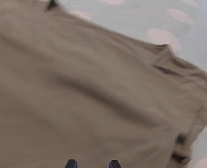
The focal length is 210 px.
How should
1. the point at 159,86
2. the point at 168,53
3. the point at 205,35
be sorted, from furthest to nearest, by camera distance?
1. the point at 205,35
2. the point at 168,53
3. the point at 159,86

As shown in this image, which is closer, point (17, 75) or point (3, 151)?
point (3, 151)

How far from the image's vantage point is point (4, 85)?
255 mm

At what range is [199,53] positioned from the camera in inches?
15.26

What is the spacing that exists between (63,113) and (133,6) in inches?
13.33

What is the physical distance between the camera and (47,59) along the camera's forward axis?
0.29 m

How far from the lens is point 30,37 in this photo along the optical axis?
32.2cm

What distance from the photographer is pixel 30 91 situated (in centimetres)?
25.6

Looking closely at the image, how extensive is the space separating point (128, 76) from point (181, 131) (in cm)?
10.4

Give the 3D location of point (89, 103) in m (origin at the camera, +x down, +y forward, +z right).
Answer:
(0.023, 0.255, -0.017)

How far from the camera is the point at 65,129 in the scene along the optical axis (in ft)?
0.75

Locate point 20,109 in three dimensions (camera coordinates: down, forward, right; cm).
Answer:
(2.9, 23.6, -9.7)

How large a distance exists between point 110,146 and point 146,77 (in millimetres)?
120

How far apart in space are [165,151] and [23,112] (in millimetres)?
166

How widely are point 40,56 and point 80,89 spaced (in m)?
0.08

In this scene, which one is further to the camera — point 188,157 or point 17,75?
point 17,75

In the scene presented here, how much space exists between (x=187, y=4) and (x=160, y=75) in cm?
39.2

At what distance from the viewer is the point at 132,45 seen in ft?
1.17

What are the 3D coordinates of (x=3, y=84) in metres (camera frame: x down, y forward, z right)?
(-0.003, 0.256, -0.129)

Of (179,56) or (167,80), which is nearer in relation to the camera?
(167,80)

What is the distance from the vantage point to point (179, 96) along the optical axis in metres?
0.28

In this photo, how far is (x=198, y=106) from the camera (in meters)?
0.27

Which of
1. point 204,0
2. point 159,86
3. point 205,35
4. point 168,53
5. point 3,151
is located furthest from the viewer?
point 204,0
